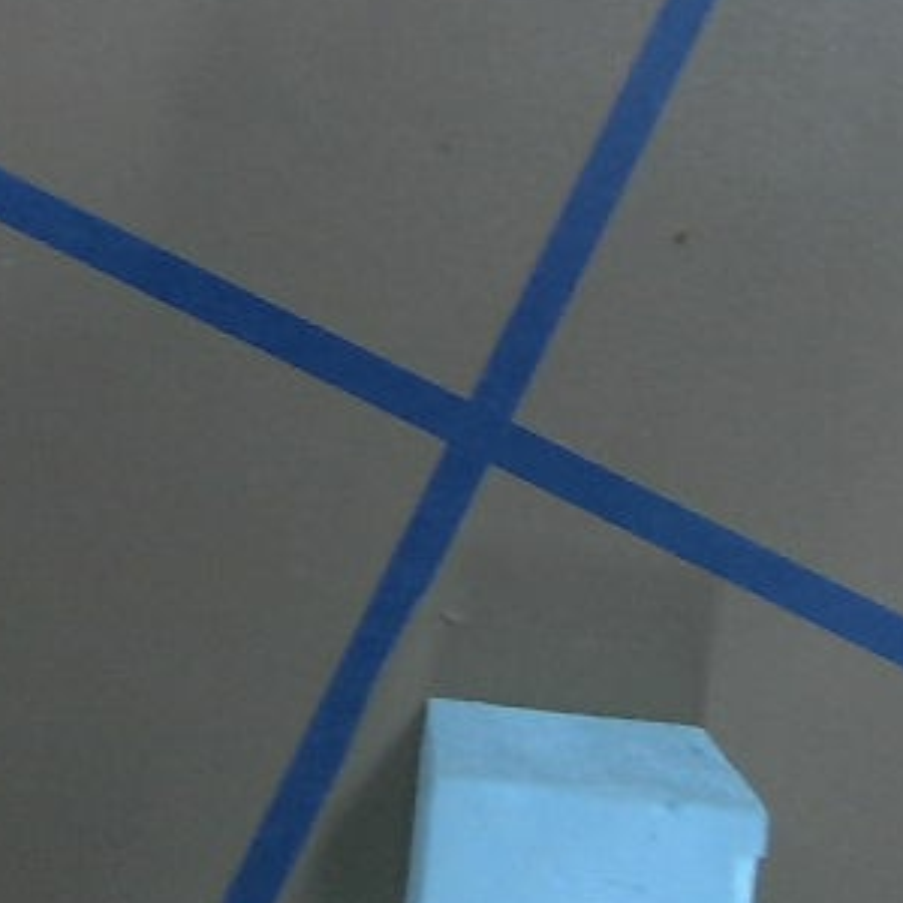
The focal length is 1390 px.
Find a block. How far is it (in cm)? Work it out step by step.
Position in the image: (585, 847)
Edge pixels: (415, 843), (753, 877)
Size in pixels = √((753 − 415)² + (877 − 843)²) = 340 px
Physical size ≈ 5.8 cm
Distance = focal length × physical size ÷ size in pixels = 1390 × 5.8 ÷ 340 = 23.7 cm
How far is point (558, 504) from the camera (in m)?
0.298
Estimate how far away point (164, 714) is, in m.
0.290
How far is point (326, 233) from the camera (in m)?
0.297
